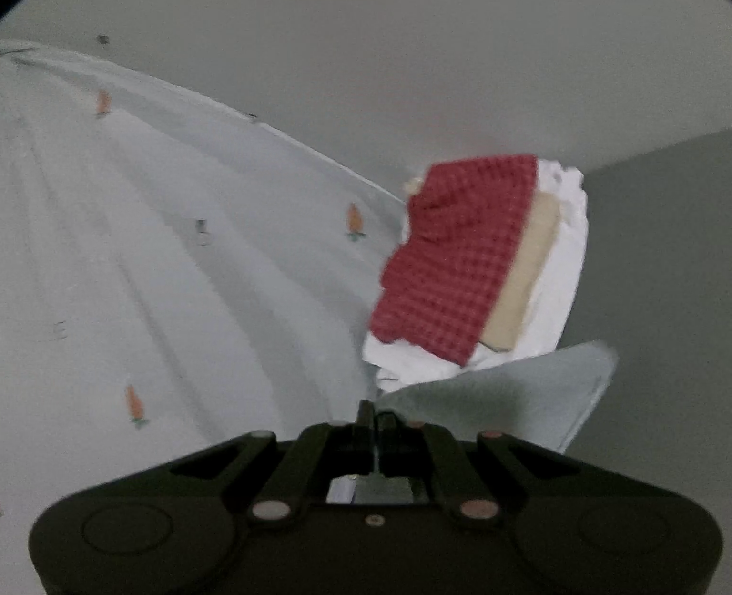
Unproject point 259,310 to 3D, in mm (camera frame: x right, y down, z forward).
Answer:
(-165, 19, 536)

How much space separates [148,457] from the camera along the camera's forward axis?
1.449 feet

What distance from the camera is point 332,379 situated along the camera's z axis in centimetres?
56.8

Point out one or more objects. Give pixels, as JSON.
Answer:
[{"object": "grey garment", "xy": [513, 399]}]

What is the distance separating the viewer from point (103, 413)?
0.428m

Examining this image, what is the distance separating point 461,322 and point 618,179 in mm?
284

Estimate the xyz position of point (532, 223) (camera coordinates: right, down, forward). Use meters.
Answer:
(0.181, -0.083, 0.354)

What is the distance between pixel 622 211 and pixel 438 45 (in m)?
0.290

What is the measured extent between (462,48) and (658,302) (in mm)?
341

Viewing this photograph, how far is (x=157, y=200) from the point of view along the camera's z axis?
498mm

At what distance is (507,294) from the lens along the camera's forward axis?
0.352 m

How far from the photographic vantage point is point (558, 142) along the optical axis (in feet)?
1.258

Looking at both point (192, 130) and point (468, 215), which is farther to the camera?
point (192, 130)

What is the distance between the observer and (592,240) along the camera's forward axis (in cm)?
36.3

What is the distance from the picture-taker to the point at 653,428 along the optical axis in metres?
0.207

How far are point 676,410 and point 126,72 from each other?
955 mm

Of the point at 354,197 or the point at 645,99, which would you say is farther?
the point at 354,197

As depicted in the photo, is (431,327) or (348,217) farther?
(348,217)
